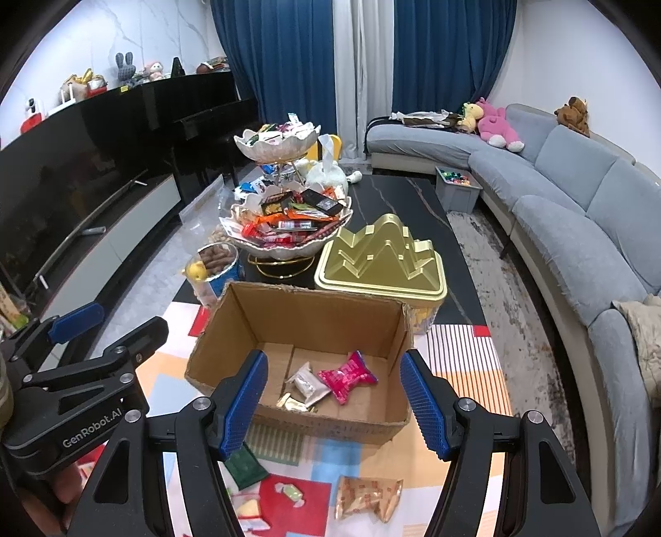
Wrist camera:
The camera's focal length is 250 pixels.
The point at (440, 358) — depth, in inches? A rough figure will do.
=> That's 16 inches.
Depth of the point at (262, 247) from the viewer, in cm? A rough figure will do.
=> I'd say 49 centimeters.
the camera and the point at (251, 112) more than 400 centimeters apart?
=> No.
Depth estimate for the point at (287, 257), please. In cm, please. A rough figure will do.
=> That's 47 centimeters.
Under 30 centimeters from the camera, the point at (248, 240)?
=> No.
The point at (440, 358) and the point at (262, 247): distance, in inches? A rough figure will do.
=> Just about 15 inches.
